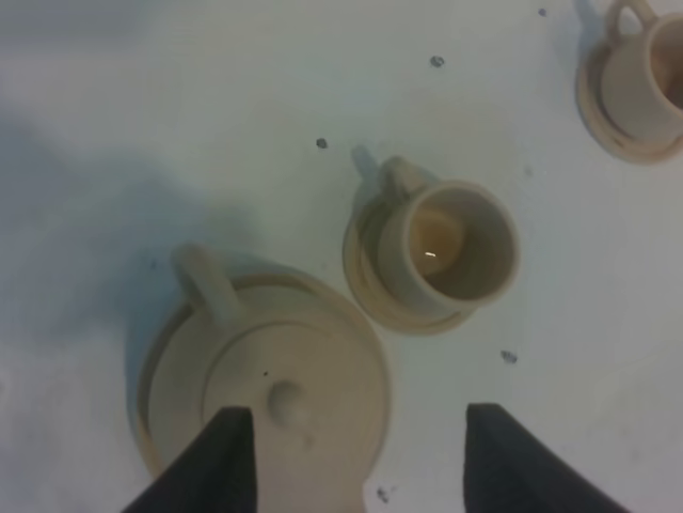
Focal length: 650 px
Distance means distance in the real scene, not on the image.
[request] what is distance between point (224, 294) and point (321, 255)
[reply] 3.4 inches
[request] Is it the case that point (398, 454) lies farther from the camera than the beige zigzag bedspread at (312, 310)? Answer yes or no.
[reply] No beige zigzag bedspread in this image
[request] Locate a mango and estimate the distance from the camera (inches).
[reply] Not in the image
